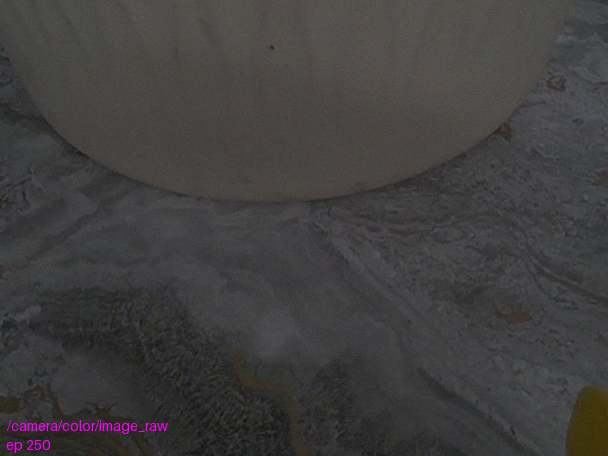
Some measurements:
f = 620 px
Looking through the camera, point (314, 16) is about one hundred thirty-eight millimetres away.
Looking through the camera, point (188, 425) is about one hundred sixty millimetres away.
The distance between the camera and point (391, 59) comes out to one hundred fifty-four millimetres.
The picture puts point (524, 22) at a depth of one hundred seventy-two millimetres.
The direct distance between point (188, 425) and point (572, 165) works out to one hundred forty-six millimetres.
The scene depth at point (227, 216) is one hundred ninety-eight millimetres.
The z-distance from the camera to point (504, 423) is one hundred sixty millimetres.
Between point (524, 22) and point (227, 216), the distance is one hundred three millimetres.
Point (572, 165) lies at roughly two hundred nine millimetres from the camera.
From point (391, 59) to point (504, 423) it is ninety-four millimetres.
